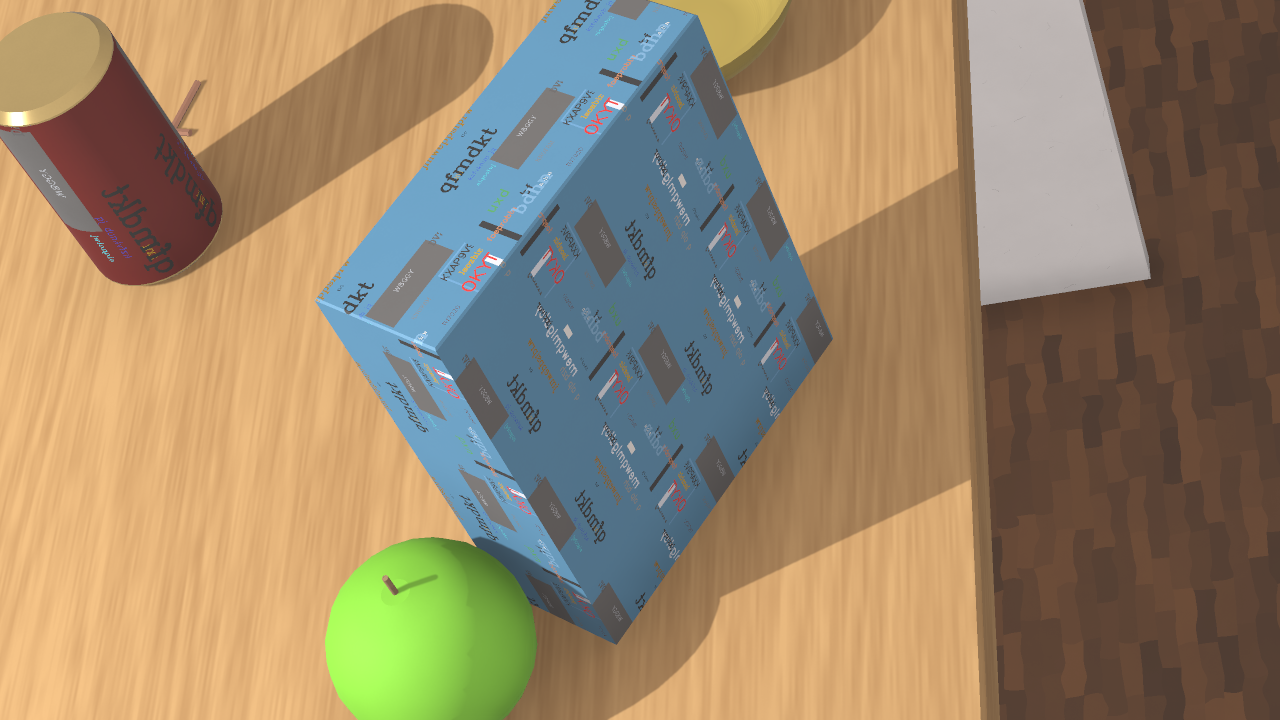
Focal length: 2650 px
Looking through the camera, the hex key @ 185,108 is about 128.9 centimeters away.
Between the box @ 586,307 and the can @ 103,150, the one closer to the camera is the box.
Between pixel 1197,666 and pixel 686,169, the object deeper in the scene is pixel 1197,666.
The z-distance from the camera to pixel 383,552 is 100.3 centimeters.
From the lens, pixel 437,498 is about 109.8 centimeters away.
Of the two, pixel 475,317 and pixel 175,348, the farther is pixel 175,348.
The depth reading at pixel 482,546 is 102.7 centimeters.
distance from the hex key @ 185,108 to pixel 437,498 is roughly 29.6 centimeters
